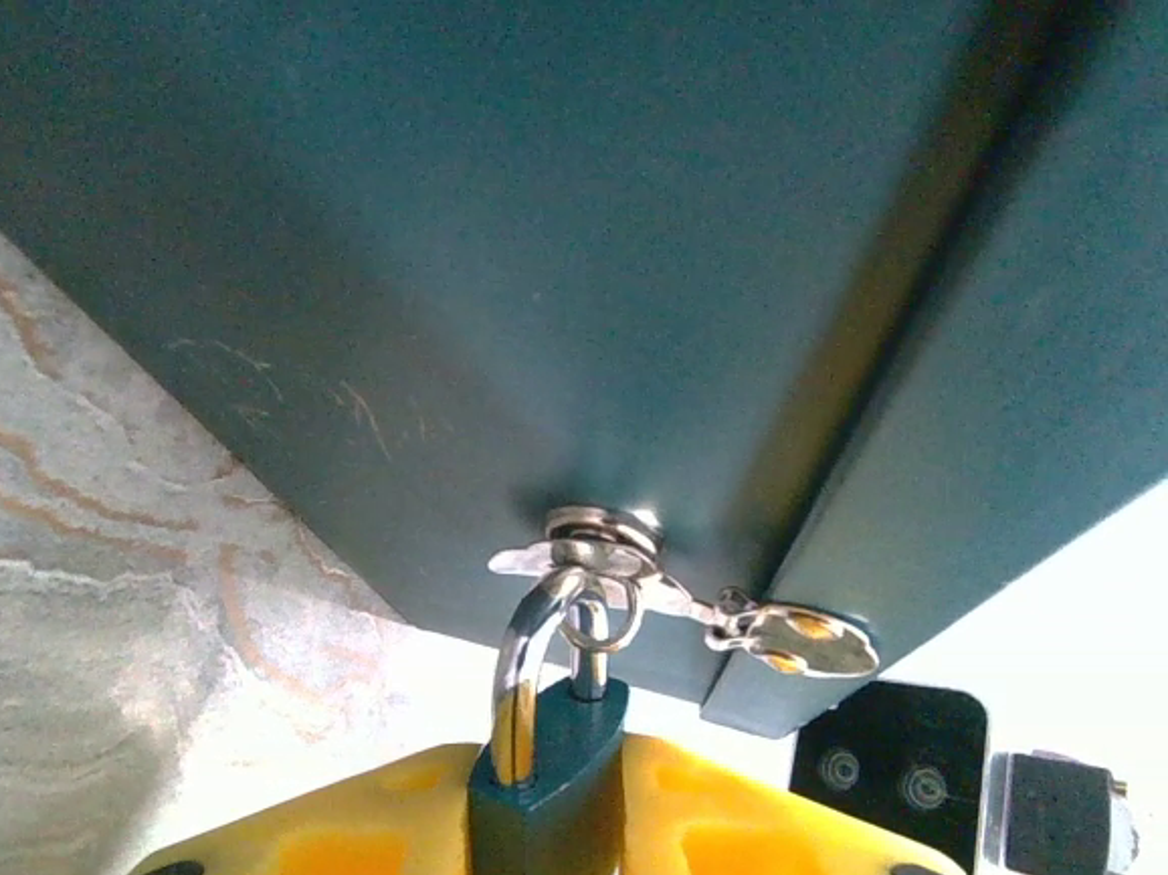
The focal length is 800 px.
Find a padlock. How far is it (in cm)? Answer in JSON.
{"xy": [546, 797], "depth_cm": 7.5}
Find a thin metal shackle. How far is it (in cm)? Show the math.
Pixel: (542, 611)
Edges: (493, 762), (576, 569)
Size in the image = √((576 − 493)² + (762 − 569)²) = 210 px
Real size ≈ 2.1 cm
Distance = focal length × real size / size in the image = 800 × 2.1 / 210 = 8.0 cm
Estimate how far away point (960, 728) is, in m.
0.162
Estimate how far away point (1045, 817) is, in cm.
15.2
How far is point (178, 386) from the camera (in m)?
0.076
